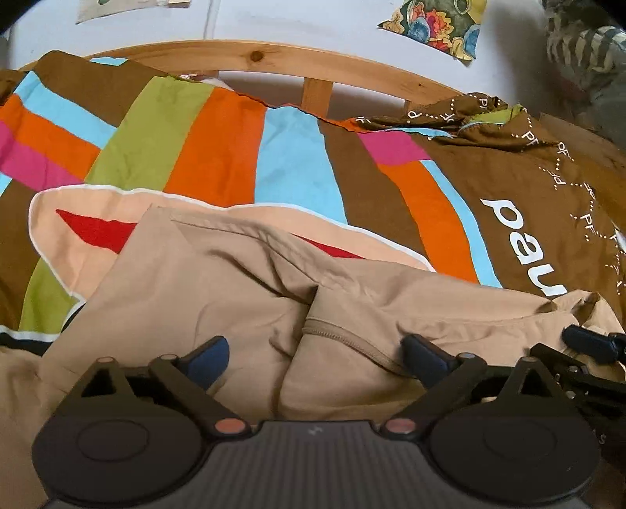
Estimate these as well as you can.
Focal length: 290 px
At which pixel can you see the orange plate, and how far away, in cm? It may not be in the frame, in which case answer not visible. not visible
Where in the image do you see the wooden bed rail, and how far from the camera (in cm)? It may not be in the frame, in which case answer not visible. (273, 63), 36.6 cm
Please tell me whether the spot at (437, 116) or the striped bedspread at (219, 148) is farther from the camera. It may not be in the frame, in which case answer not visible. The spot at (437, 116) is farther.
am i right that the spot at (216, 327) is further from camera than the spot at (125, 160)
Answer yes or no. no
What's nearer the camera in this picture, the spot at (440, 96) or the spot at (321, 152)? The closer one is the spot at (321, 152).
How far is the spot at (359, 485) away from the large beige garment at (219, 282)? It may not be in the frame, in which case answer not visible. ~14.4 cm
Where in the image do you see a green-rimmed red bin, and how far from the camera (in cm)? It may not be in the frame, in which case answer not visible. not visible
